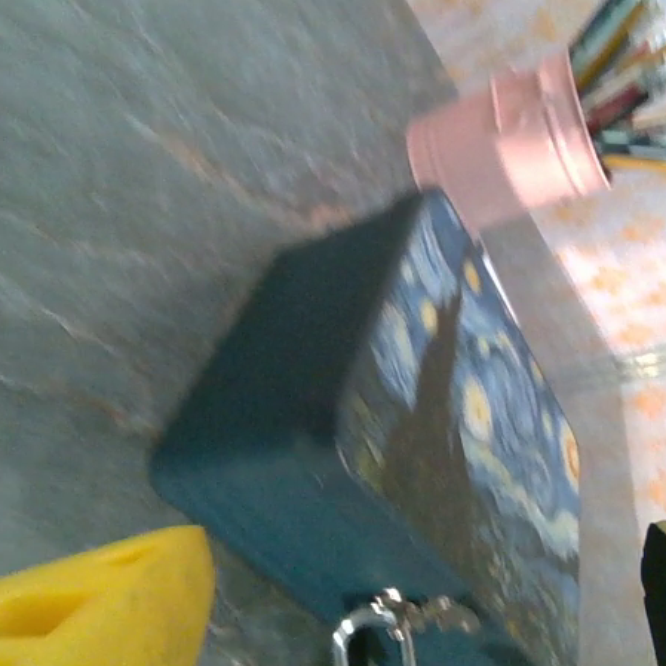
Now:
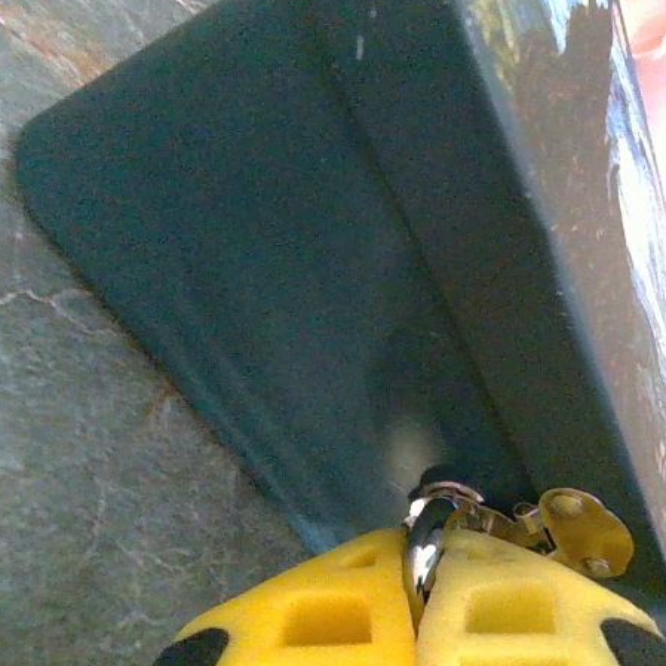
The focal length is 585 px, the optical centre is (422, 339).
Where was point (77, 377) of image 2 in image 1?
[194, 294]
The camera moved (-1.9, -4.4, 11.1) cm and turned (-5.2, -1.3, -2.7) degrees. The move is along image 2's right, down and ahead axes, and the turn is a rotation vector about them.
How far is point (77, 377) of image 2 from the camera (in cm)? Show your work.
Same point in image 1: (194, 294)
Lens distortion: small
Corrected for the turn = (194, 294) rotated by (5.2, 1.3, 2.7) degrees = (210, 230)
Shift in y = 230 - 377 = -147 px
Pixels from centre = 230 - 339 = -109 px
Depth = (focal length * move down - pixels from centre * move ahead) / shift = (585 * (-4.4) - (-109) * 11.1) / (-147) = (-2574 - (-1209.9)) / (-147) = -1364.1 / (-147) = 9.3 cm
